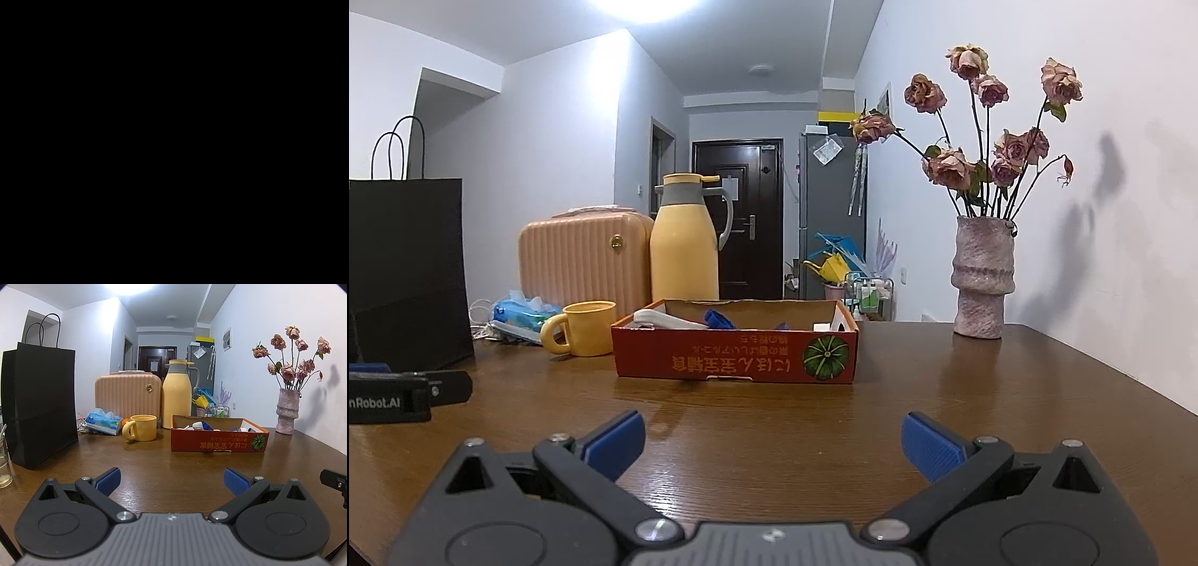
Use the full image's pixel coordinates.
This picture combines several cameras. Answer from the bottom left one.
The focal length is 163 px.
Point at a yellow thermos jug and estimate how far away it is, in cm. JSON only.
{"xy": [177, 399], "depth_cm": 69.8}
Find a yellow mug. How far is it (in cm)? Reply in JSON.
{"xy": [143, 431], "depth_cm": 55.0}
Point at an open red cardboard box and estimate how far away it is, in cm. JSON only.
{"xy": [219, 443], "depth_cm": 48.0}
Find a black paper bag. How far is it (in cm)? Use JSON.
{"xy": [39, 401], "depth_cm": 31.8}
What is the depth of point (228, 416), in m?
2.283
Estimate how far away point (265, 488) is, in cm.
7.9
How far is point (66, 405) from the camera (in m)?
0.448
